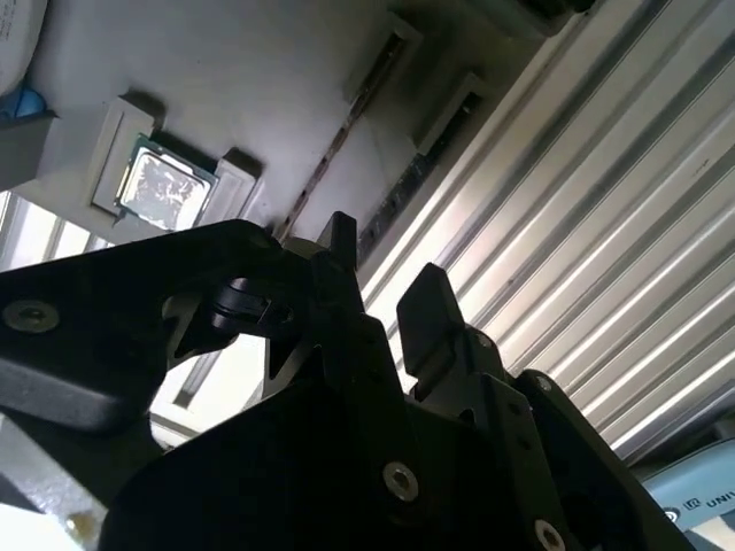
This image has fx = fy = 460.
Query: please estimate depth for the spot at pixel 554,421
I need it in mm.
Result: Approximately 101 mm.
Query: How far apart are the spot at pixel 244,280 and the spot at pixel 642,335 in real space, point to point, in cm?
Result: approx 24.9 cm
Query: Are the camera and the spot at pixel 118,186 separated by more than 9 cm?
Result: Yes.
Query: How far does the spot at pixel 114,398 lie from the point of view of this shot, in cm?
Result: 6.3 cm from the camera.
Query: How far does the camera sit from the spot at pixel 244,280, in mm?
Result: Approximately 97 mm.
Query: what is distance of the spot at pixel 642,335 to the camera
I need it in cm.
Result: Estimated at 26.0 cm.
